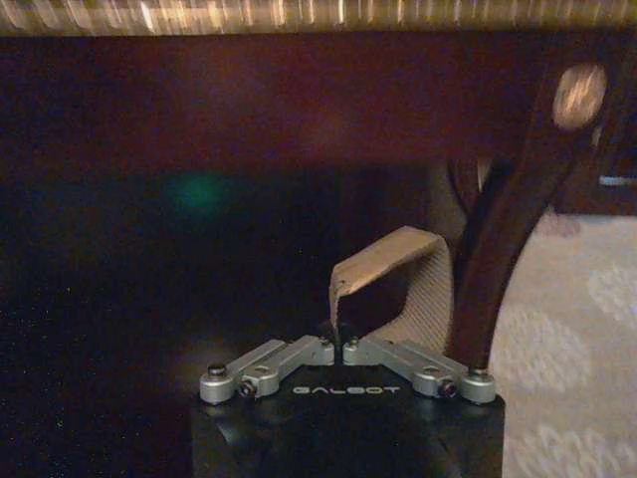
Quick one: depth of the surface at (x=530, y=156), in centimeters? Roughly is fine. 36
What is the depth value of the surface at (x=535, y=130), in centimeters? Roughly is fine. 34
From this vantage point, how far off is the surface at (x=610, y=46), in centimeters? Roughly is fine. 31
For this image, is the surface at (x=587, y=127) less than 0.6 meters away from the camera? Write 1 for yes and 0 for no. 1
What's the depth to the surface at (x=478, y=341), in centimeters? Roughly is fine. 53
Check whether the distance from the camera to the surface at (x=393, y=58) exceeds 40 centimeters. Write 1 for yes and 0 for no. 0
